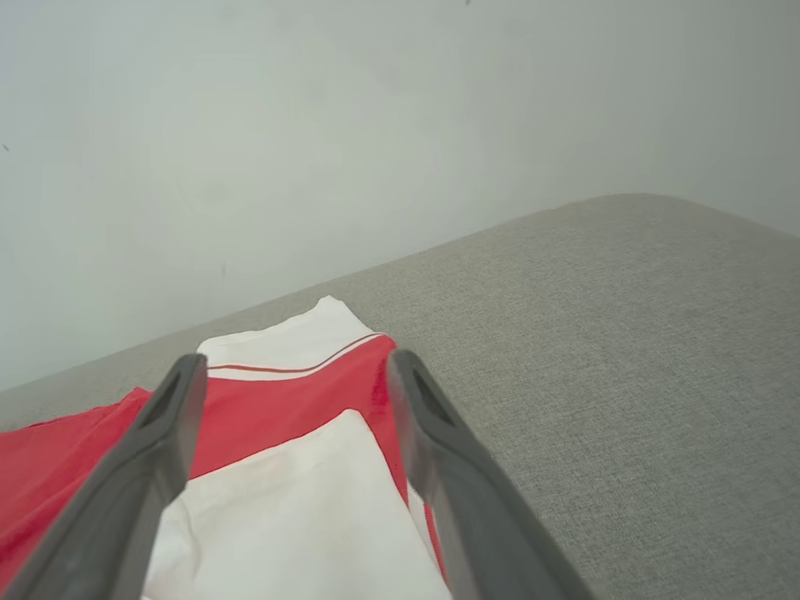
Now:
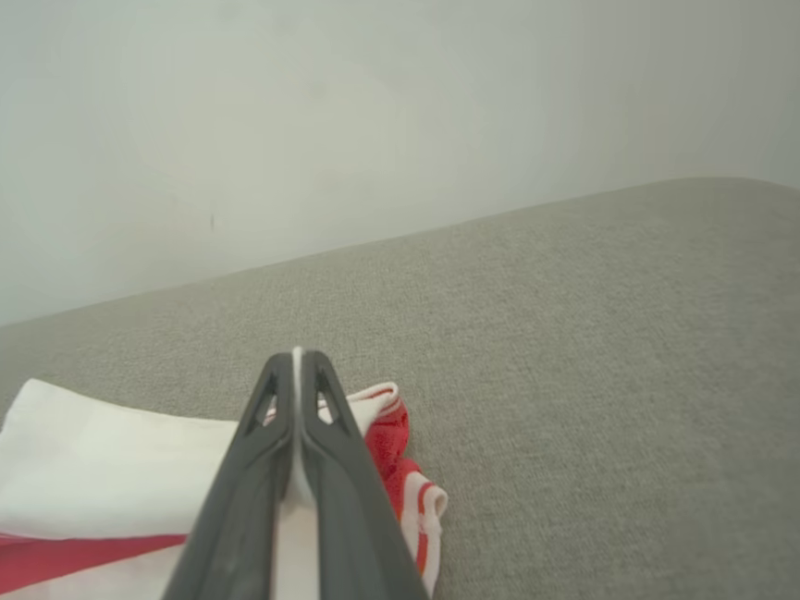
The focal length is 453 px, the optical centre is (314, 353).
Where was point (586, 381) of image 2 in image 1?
[518, 327]
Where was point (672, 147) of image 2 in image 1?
[581, 176]
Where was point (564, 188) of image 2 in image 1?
[503, 216]
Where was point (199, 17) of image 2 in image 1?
[205, 115]
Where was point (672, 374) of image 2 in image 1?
[571, 315]
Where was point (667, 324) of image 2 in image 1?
[568, 288]
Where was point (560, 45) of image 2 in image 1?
[482, 112]
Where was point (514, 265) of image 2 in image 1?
[466, 269]
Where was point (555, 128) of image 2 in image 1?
[488, 172]
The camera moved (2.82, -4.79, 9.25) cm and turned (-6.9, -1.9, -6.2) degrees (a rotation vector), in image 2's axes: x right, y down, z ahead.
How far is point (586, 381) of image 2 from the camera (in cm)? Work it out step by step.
Match in image 1: (518, 327)
Lens distortion: small
Corrected for the turn = (518, 327) rotated by (6.9, 1.9, 6.2) degrees = (543, 295)
Parallax in y = 295 - 381 = -86 px
Pixels from centre = 295 - 353 = -58 px
Depth = (focal length × move down - pixels from centre × move ahead) / parallax = (453 × (-4.79) - (-58) × 9.25) / (-86) = (-2169.87 - (-536.5)) / (-86) = -1633.37 / (-86) = 19.0 cm
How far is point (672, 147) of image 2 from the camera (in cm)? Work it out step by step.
Match in image 1: (581, 176)
Lens distortion: too large to triangulate
Estimated depth ≈ 44.0 cm
